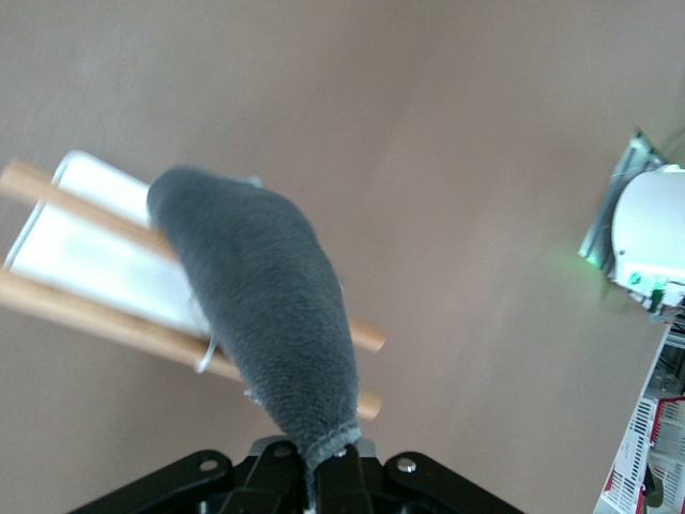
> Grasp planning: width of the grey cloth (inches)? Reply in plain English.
1.9 inches or so.
